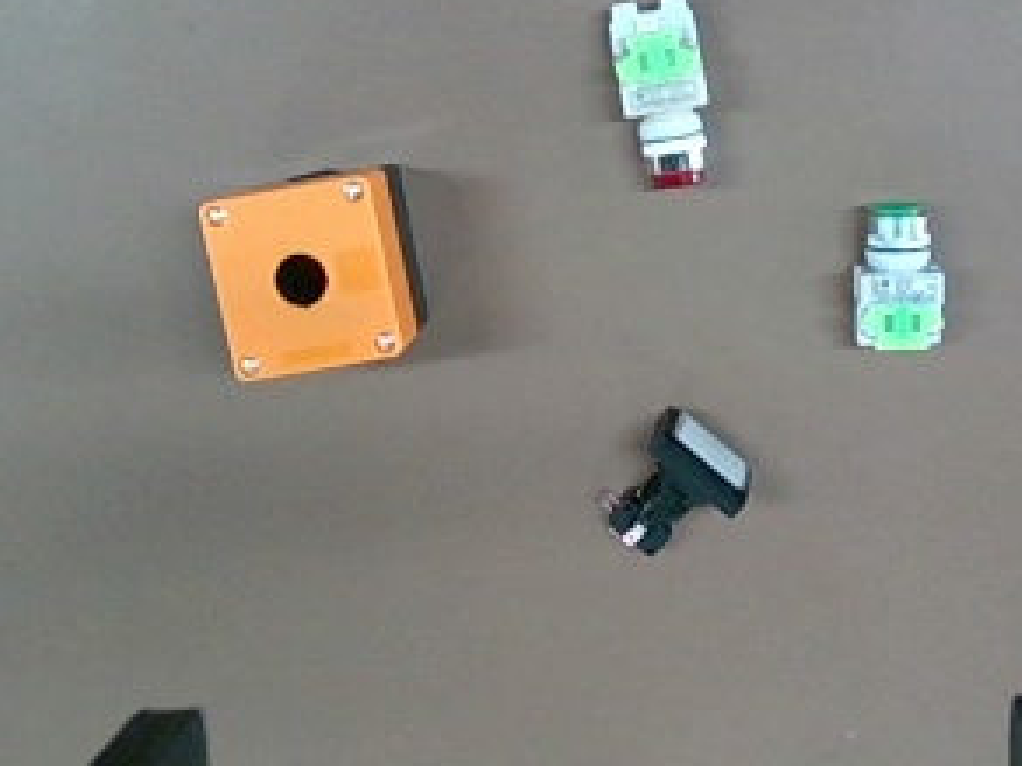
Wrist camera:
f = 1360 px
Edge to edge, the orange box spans 8.0cm.
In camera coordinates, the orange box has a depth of 56.1cm.
